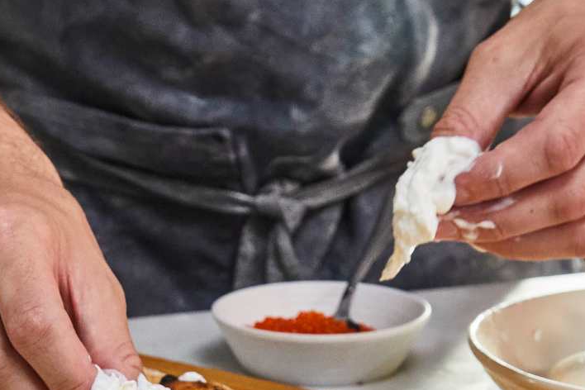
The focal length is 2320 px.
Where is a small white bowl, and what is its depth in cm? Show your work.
Location: (323, 346)
Endpoints: (220, 329), (420, 332)
Size in pixels = sqrt((420 - 220)^2 + (332 - 329)^2) = 200 px
Physical size: about 9.2 cm
Depth = focal length * physical size / size in pixels = 2320 * 9.2 / 200 = 106.7 cm
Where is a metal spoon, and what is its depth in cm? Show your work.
Location: (367, 259)
Endpoints: (344, 321), (392, 196)
Size in pixels = sqrt((392 - 344)^2 + (321 - 196)^2) = 134 px
Physical size: about 5.9 cm
Depth = focal length * physical size / size in pixels = 2320 * 5.9 / 134 = 102.1 cm
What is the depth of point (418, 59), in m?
1.21
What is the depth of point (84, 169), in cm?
122.4
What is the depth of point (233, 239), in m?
1.23
